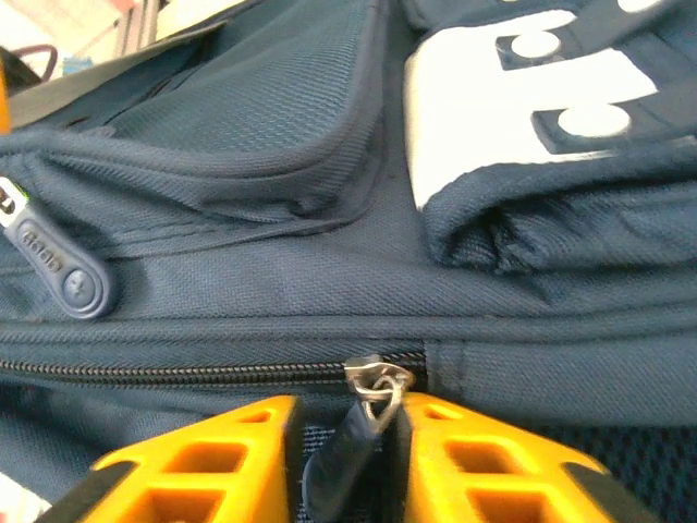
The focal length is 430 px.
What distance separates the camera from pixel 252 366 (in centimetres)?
9.0

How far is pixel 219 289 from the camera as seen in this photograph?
89 mm

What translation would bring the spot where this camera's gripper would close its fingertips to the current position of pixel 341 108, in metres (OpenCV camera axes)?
(-0.002, -0.067, 0.000)

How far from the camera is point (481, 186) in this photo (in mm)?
80

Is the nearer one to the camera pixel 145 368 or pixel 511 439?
pixel 511 439

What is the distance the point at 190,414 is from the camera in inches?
4.11

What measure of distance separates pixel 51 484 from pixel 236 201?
91 mm

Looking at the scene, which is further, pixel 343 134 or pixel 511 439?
pixel 343 134

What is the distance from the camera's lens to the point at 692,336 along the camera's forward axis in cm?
7.8

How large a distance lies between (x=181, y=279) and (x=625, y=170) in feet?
0.291

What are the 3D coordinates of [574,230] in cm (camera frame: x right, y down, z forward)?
(4.1, -0.5, 7.7)

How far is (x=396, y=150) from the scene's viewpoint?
0.362ft

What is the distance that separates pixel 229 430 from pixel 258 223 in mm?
42

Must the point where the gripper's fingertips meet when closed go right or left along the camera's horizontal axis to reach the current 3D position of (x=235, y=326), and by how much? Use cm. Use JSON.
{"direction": "left", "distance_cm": 2.3}

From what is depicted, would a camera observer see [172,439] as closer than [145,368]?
Yes

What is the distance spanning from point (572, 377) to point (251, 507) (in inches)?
2.41

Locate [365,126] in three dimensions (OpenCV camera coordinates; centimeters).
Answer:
(0.4, -3.0, 9.6)

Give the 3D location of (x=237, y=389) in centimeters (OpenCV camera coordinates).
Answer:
(-2.4, 2.9, 9.5)

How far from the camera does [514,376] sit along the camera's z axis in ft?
0.265

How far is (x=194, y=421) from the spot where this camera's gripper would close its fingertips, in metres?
0.039

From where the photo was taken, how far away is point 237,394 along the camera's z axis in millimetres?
96

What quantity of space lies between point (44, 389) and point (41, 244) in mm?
51

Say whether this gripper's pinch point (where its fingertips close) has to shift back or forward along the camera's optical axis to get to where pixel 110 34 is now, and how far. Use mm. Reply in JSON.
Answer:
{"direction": "forward", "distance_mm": 501}

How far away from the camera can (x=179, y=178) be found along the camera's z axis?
0.271ft

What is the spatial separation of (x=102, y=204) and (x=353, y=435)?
73 millimetres
